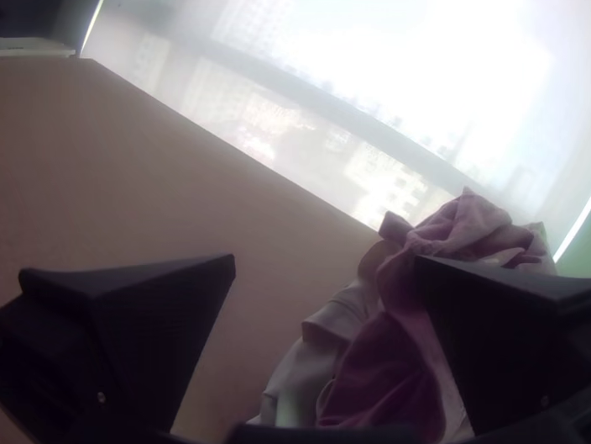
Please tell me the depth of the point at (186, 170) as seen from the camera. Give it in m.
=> 0.420 m.
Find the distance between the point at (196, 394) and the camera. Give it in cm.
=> 16.9 cm.
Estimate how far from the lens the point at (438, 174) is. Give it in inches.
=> 23.9 in.
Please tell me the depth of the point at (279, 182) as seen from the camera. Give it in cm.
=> 54.2 cm.
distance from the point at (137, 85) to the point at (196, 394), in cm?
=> 96.5 cm.
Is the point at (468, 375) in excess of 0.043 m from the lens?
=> Yes.
